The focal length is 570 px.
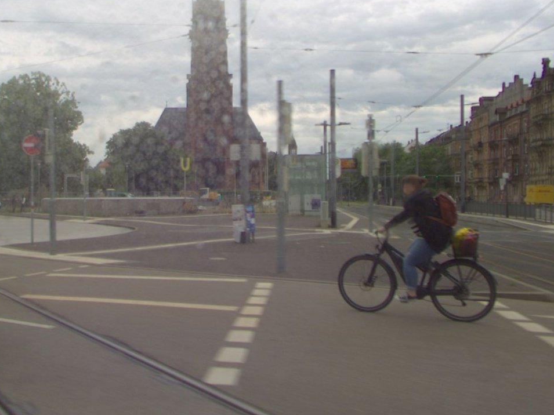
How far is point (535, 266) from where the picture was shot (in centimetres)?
1415

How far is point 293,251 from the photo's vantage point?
657 inches

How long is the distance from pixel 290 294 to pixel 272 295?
0.31 m

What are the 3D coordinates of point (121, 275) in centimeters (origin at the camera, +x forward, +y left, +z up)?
(1064, 299, -127)

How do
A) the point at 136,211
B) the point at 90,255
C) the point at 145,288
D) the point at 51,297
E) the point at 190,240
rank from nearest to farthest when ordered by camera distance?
the point at 51,297, the point at 145,288, the point at 90,255, the point at 190,240, the point at 136,211

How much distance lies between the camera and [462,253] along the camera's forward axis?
7.00m

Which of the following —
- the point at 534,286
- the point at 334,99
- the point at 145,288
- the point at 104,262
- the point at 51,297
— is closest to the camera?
the point at 51,297

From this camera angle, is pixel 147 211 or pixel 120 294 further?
pixel 147 211

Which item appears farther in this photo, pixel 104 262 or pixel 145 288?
pixel 104 262

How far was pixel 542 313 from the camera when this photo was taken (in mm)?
8162

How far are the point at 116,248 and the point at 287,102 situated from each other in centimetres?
793

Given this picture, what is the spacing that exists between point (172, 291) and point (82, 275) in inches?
103

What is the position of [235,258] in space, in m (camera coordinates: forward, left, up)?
(14.93, 1.13, -1.28)

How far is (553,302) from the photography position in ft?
29.2

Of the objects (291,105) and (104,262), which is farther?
(104,262)

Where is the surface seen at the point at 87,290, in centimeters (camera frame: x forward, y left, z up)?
(894, 307, -131)

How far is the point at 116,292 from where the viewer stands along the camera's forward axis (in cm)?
869

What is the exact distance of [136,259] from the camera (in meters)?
13.7

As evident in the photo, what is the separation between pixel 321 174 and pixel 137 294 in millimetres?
33442

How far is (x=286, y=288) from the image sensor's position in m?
9.66

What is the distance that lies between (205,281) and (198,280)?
21cm

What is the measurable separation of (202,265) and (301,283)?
10.6 feet

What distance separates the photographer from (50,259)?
43.0ft
